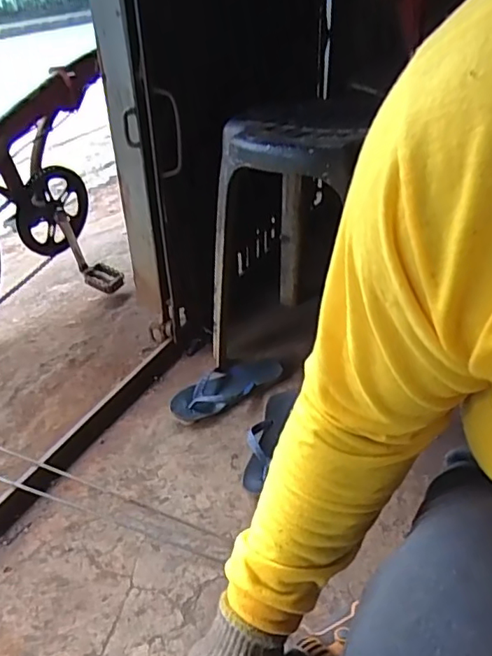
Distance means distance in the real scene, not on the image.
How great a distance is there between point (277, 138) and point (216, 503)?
0.532 m

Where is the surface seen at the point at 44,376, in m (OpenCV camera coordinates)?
(-0.410, 0.100, 1.090)

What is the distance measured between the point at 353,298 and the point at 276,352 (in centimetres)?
81.6

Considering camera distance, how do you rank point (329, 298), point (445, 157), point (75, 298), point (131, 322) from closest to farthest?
1. point (445, 157)
2. point (329, 298)
3. point (131, 322)
4. point (75, 298)

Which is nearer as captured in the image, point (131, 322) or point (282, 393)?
point (282, 393)

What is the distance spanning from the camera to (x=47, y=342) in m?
1.236

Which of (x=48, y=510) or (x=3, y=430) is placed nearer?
(x=48, y=510)

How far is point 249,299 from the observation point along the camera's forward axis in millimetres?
1464

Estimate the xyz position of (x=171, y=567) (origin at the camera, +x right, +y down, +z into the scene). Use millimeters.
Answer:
(-99, 318, 691)

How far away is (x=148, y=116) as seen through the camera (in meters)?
0.902

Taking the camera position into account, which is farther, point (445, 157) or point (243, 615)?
point (243, 615)

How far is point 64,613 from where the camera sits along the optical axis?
2.094ft

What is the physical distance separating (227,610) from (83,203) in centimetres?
114.3

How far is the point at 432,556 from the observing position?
0.263m

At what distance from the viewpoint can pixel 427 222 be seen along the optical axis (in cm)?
20.9

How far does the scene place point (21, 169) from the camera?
1241 mm

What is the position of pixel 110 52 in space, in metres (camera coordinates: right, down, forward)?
(-0.209, -0.420, 0.885)

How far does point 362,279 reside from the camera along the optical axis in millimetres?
261

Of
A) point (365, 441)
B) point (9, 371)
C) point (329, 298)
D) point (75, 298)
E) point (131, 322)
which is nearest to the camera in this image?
point (329, 298)

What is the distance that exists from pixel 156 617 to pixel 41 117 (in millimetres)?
1010

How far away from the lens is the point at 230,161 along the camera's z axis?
85.5cm

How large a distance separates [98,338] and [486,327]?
1081mm

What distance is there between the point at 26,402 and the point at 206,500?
44.1cm
